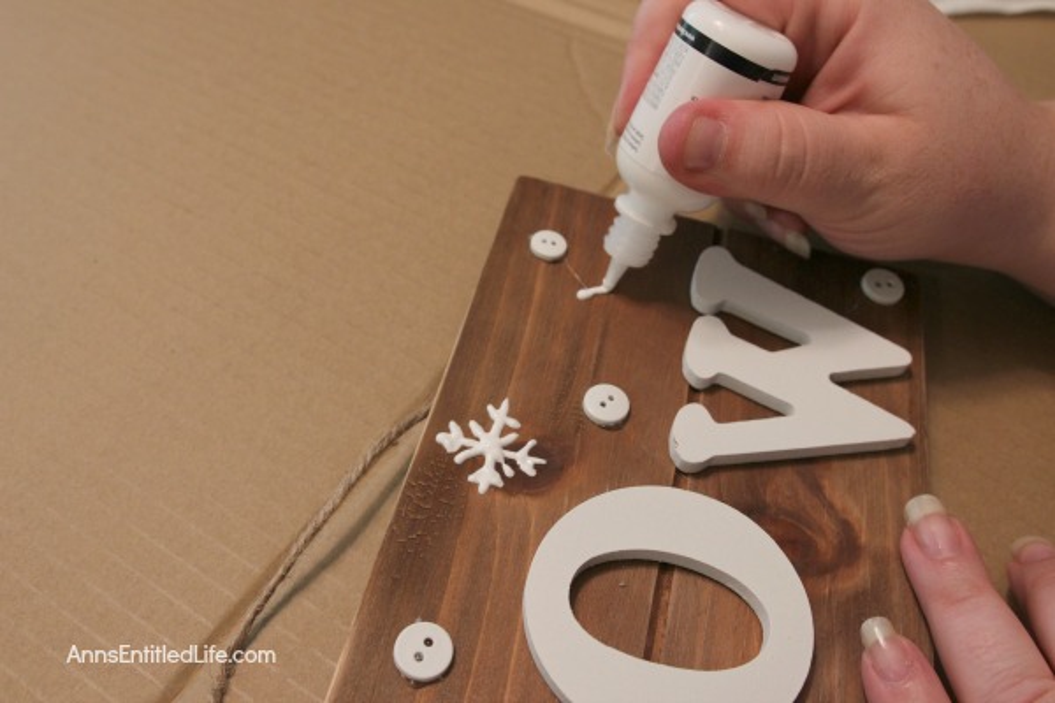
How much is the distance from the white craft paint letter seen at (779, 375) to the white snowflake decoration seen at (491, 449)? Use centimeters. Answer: 8.6 centimeters
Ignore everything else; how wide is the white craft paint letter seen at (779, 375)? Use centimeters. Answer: 6.8 centimeters
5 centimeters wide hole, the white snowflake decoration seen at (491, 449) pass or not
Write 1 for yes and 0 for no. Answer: 1
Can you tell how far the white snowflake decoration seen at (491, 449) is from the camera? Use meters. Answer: 0.332 meters
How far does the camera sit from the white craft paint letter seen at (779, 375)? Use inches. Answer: 14.0 inches
